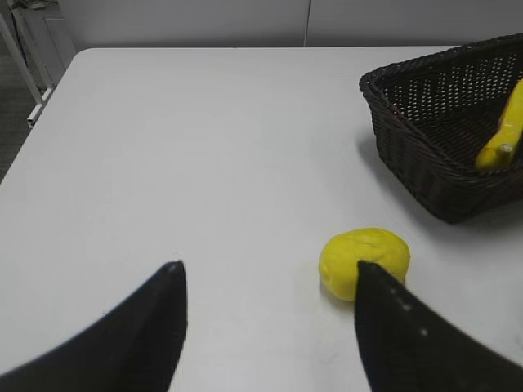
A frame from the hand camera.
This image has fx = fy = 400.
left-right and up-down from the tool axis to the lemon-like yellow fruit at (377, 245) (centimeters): 9.6 to the right, 10.2 down
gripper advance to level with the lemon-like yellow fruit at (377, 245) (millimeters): 212
